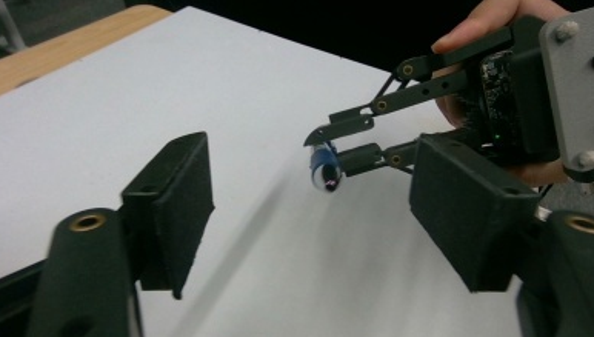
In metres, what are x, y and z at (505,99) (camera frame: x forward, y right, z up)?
(0.167, 0.103, 0.034)

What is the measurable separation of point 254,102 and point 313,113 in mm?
64

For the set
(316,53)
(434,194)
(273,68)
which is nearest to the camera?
(434,194)

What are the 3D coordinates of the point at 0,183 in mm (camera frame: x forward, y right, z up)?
(248, -229, -12)

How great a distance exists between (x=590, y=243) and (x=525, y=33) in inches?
5.25

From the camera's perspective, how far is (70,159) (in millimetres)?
274

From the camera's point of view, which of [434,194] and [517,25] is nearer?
[434,194]

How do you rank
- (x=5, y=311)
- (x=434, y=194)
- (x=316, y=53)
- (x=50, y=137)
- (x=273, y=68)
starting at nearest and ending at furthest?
(x=5, y=311) < (x=434, y=194) < (x=50, y=137) < (x=273, y=68) < (x=316, y=53)

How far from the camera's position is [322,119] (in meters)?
0.354

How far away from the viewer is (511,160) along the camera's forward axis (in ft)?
0.589

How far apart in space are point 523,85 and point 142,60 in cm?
38.0

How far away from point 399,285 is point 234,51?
1.114ft

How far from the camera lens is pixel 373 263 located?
0.244 metres

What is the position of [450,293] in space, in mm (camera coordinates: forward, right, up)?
(235, 107, -88)

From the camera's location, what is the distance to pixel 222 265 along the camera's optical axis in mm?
228

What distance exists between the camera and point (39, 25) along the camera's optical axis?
166.8 cm

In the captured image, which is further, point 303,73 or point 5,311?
point 303,73

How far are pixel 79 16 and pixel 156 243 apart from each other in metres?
2.239

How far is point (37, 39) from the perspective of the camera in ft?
5.156

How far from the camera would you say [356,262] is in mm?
243

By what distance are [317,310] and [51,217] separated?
0.201 meters

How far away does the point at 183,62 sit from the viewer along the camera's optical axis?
15.64 inches

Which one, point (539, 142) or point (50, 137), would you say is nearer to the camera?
point (539, 142)
